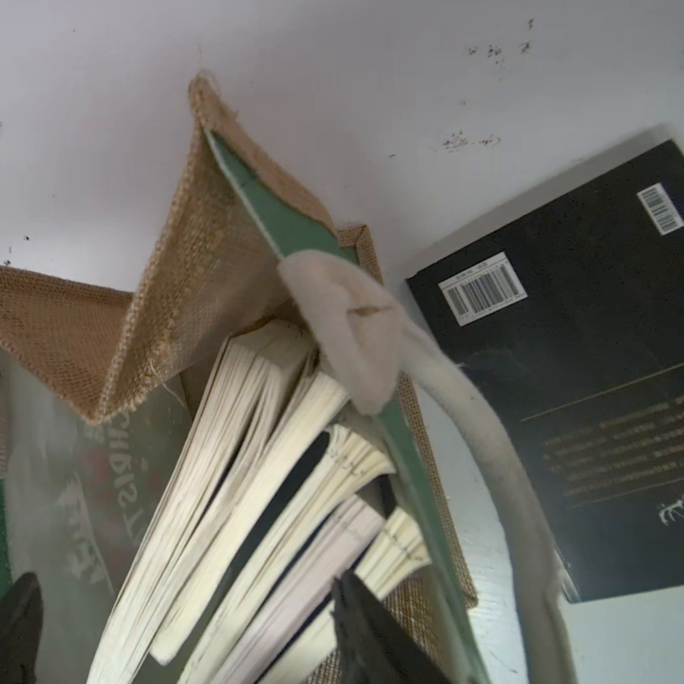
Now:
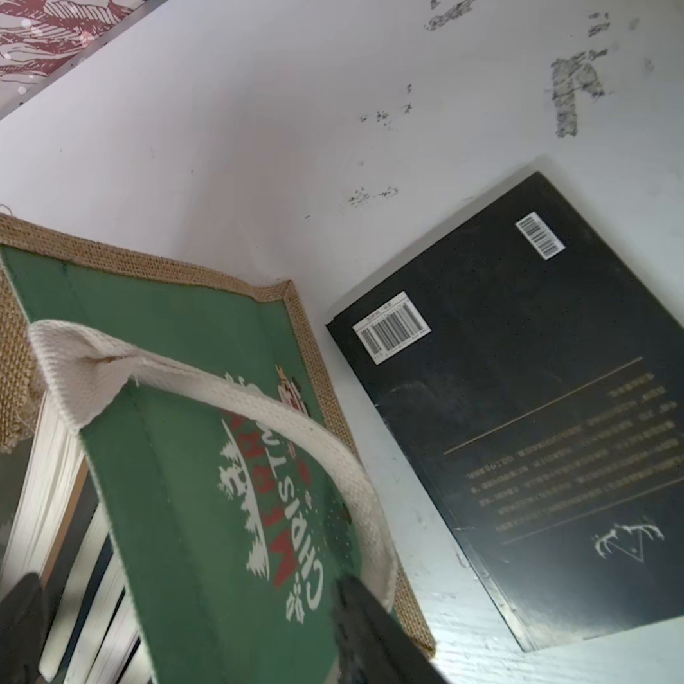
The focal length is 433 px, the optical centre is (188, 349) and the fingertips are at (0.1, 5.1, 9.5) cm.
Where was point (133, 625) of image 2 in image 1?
[297, 612]
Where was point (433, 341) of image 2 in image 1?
[528, 307]
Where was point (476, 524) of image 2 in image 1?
[541, 489]
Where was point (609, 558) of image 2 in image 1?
[670, 525]
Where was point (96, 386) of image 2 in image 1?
[365, 346]
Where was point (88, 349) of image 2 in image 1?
[350, 296]
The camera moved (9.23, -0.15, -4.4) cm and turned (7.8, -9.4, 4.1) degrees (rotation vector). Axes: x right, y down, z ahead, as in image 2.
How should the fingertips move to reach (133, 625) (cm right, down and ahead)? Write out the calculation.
Same point in image 1: (297, 612)
Lens distortion: small
With the camera's turn undone = (297, 612) rotated by (-7.8, 9.4, -4.1) degrees = (417, 709)
Parallax in x = 417 − 133 = 284 px
Pixels from centre = 417 − 188 = 229 px
Depth = (focal length × move right − pixels from centre × move ahead) / parallax = (433 × 9.23 − 229 × (-4.4)) / 284 = (3996.59 − (-1007.6)) / 284 = 5004.19 / 284 = 17.6 cm
Right of the camera ≈ -2.2 cm
Down from the camera ≈ 10.5 cm
From the fingertips = (right, down, depth) − fingertips = (-2.2, 10.5, 17.6) − (0.1, 5.1, 9.5) = (-2.3, 5.4, 8.1) cm
Is that point where the fingertips would close? no
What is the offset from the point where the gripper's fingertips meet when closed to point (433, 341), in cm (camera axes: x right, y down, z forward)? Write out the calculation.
Same point in image 1: (528, 307)
Lens distortion: small
With the camera's turn undone = (528, 307) rotated by (-7.8, 9.4, -4.1) degrees = (655, 333)
Parallax in x = 655 − 433 = 222 px
Pixels from centre = 655 − 188 = 467 px
Depth = (focal length × move right − pixels from centre × move ahead) / parallax = (433 × 9.23 − 467 × (-4.4)) / 222 = (3996.59 − (-2054.8)) / 222 = 6051.39 / 222 = 27.3 cm
Right of the camera = (x − centre x) × depth / focal length = (433 − 188) × 27.3 / 433 = 15.4 cm
Down from the camera = (y − centre y) × depth / focal length = (341 − 349) × 27.3 / 433 = -0.5 cm
From the fingertips = (right, down, depth) − fingertips = (15.4, -0.5, 27.3) − (0.1, 5.1, 9.5) = (15.3, -5.6, 17.8) cm
Is that point where the fingertips would close? no
